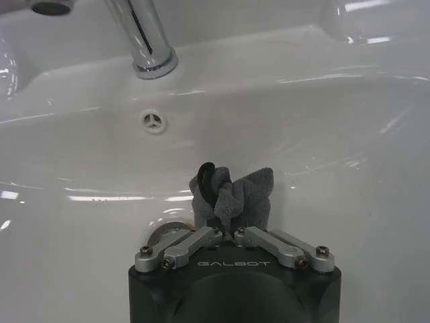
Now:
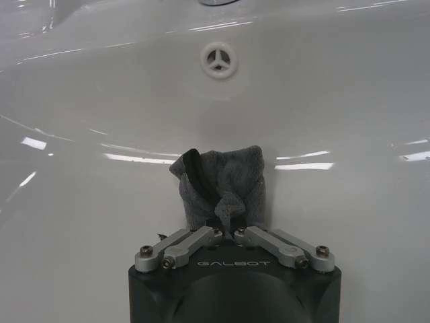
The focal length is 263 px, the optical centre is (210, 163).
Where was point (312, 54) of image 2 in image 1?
[218, 115]
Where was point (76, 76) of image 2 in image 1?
[40, 135]
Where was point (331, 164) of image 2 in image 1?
hidden
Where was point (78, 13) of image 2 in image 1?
[39, 80]
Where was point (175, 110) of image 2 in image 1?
[124, 157]
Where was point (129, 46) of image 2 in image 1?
[83, 112]
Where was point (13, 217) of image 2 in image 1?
out of view
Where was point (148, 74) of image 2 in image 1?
[100, 132]
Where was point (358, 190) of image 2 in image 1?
hidden
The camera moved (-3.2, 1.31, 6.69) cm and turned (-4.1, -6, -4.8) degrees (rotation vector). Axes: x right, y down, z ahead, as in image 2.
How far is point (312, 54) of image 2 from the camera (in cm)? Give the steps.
Match in image 1: (218, 115)
Lens distortion: small
Corrected for the turn = (218, 115) rotated by (4.1, 6, 4.8) degrees = (251, 97)
Parallax in x = 251 - 312 = -61 px
Pixels from centre = 251 - 210 = 41 px
Depth = (focal length * move right - pixels from centre * move ahead) / parallax = (263 * (-3.2) - 41 * 6.69) / (-61) = (-841.6 - 274.29) / (-61) = -1115.89 / (-61) = 18.3 cm
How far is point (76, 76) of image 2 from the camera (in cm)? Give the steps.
Match in image 1: (40, 135)
Lens distortion: small
Corrected for the turn = (40, 135) rotated by (4.1, 6, 4.8) degrees = (78, 106)
Parallax in y = 106 - 76 = 30 px
Pixels from centre = 106 - 163 = -57 px
Depth = (focal length * move down - pixels from centre * move ahead) / parallax = (263 * 1.31 - (-57) * 6.69) / 30 = (344.53 - (-381.33)) / 30 = 725.86 / 30 = 24.2 cm
